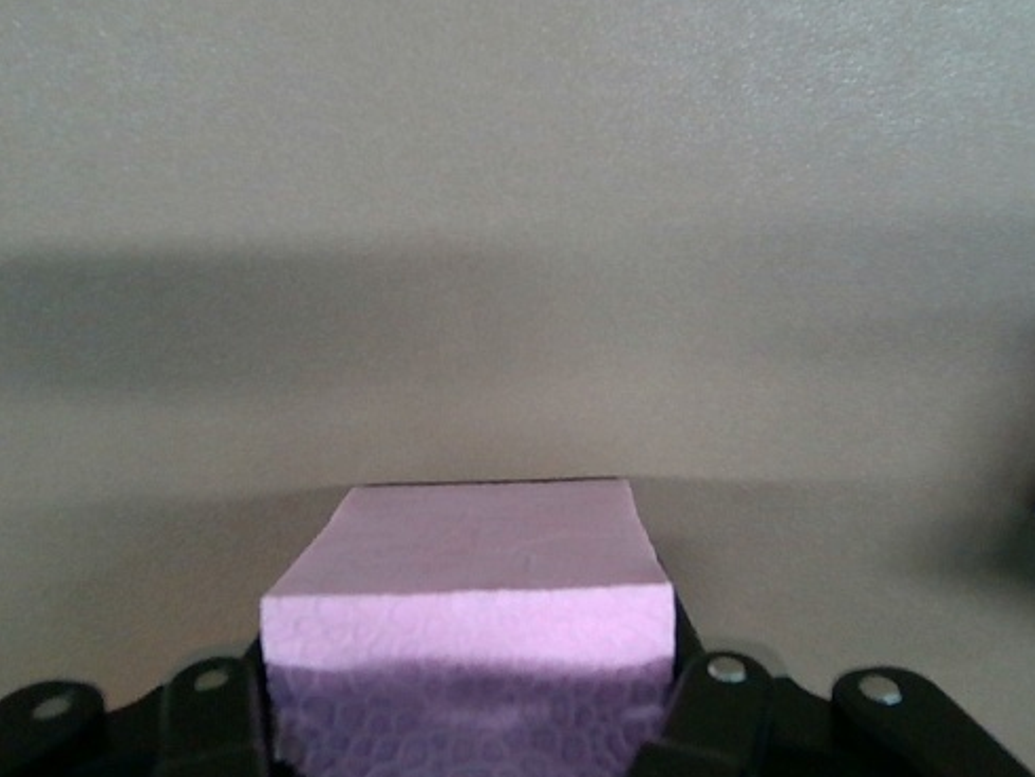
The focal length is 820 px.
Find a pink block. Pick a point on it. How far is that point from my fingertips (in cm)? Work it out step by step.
Where the fingertips would meet: at (487, 586), depth ≈ 16.4 cm
Pink block: at (463, 638), depth ≈ 11.1 cm
Ahead = object depth − fingertip depth = 11.1 − 16.4 = -5.3 cm
Right of the fingertips ≈ 0.0 cm
Down from the fingertips ≈ -1.2 cm
Straight-line distance = √(ahead² + right² + down²) = √((-5.3)² + 0.0² + (-1.2)²) = 5.4 cm
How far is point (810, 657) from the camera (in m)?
0.183
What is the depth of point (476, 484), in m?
0.175
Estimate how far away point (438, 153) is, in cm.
16.5
